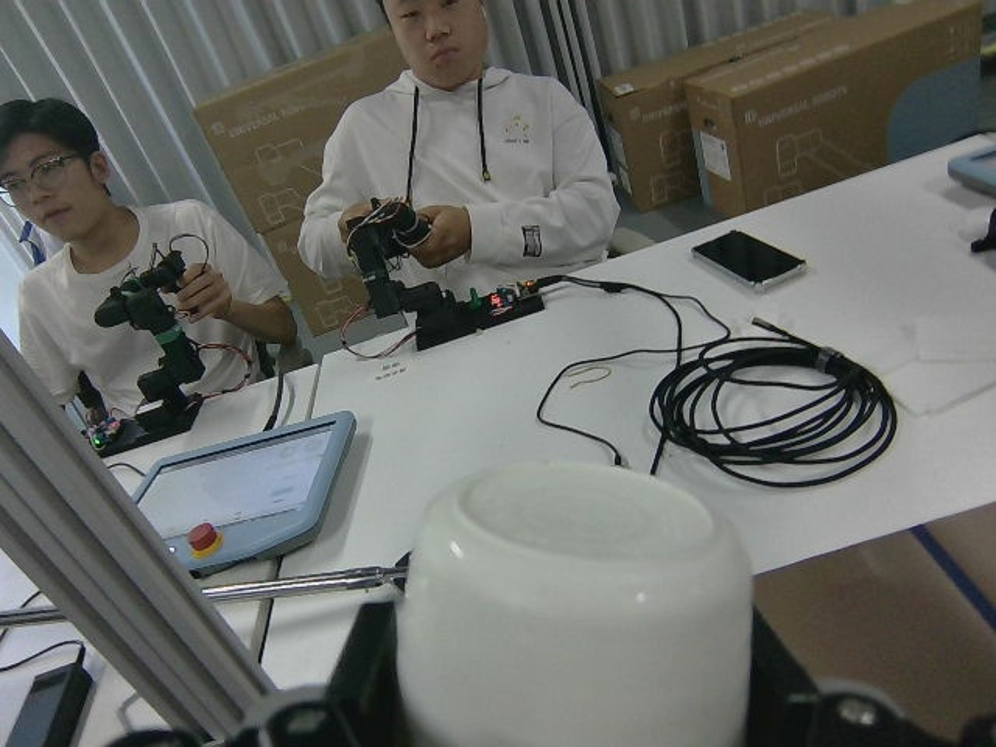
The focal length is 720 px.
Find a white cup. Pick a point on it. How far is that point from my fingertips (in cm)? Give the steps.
Where the fingertips would meet: pixel (555, 640), depth ≈ 16.0 cm
White cup: pixel (576, 607), depth ≈ 10.9 cm
Forward = object depth - fingertip depth = 10.9 - 16.0 = -5.1 cm
Right of the fingertips ≈ 0.0 cm
Down from the fingertips ≈ -2.4 cm
Distance = √(forward² + right² + down²) = √((-5.1)² + 0.0² + (-2.4)²) = 5.6 cm
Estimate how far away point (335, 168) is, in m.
1.42
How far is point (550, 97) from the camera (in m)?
1.38
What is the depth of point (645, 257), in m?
1.09
